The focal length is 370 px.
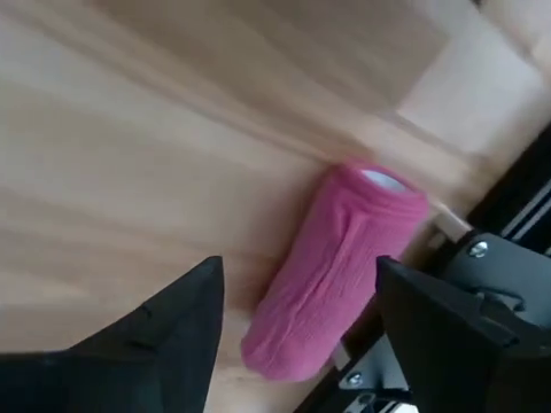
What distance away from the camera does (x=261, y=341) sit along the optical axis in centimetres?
17.5

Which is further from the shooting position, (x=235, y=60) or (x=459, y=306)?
(x=235, y=60)

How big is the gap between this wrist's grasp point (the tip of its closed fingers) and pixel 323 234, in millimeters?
51

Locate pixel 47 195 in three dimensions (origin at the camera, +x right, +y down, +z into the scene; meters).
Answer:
(-0.080, -0.004, 0.130)

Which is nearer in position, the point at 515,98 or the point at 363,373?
the point at 515,98

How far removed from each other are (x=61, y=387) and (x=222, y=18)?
112 millimetres

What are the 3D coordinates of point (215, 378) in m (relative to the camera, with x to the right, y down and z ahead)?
(-0.038, 0.107, 0.232)

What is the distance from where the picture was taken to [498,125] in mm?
191

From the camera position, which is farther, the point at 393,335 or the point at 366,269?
the point at 366,269

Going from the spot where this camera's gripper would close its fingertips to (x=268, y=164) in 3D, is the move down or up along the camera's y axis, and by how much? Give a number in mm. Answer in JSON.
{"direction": "up", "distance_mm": 36}

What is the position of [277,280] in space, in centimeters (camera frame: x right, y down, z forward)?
(0.1, 3.5, 17.8)

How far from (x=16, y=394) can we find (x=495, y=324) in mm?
72

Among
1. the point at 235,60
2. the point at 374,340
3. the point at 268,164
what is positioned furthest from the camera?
the point at 374,340

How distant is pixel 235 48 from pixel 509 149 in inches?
6.43

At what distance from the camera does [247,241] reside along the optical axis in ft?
0.577

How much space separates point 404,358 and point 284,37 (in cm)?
10.6

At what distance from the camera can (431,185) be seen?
0.199 metres

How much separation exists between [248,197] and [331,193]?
35mm

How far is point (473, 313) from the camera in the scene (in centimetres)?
7.1

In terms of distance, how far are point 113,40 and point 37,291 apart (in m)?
0.106

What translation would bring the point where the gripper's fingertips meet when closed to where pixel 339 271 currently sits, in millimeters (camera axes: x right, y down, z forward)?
(18, 9, 52)

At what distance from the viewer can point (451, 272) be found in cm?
19.8

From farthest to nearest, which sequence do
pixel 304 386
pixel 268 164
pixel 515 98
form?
pixel 304 386 > pixel 515 98 > pixel 268 164

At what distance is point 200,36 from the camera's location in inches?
4.65

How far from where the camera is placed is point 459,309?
0.238ft

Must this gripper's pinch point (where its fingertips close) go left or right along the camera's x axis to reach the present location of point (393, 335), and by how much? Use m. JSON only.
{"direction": "right", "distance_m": 0.021}

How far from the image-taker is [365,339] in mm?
225
